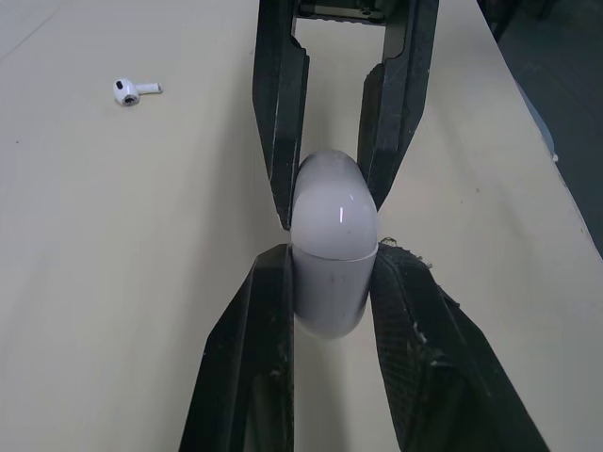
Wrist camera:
Operator: Is there a white earbud case in view? Write 1 for yes and 0 for no.
Robot: 1
